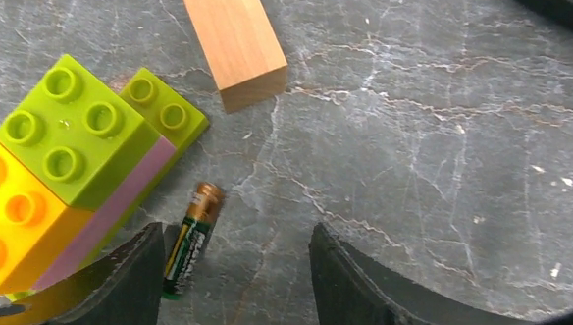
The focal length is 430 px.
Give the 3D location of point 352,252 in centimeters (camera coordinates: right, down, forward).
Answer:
(1.7, 2.4, 11.4)

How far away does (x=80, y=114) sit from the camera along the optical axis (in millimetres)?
112

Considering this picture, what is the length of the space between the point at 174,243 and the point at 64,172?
5.5 centimetres

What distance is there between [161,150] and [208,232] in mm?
35

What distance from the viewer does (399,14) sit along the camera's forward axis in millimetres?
173

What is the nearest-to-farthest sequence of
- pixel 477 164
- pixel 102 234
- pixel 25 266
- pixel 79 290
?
pixel 79 290
pixel 25 266
pixel 102 234
pixel 477 164

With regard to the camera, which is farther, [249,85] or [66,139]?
[249,85]

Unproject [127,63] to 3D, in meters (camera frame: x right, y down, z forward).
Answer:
(-0.064, -0.040, 0.167)

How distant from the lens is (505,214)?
158 mm

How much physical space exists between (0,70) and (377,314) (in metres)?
0.174

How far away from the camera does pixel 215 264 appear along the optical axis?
0.498ft

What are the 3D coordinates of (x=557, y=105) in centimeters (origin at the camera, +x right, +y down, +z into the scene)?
(9.9, -2.1, 16.7)

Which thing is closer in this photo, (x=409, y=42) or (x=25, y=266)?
(x=25, y=266)

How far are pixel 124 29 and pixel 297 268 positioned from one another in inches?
4.63

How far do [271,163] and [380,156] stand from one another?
0.040 m

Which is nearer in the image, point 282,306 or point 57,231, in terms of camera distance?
point 57,231

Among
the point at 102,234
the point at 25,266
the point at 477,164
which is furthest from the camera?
the point at 477,164

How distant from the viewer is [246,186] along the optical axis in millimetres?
158

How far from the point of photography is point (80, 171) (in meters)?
0.108

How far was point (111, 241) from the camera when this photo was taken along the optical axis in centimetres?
15.3

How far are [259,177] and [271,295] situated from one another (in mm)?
43

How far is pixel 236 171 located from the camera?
0.522 ft

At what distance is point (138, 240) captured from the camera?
120 mm
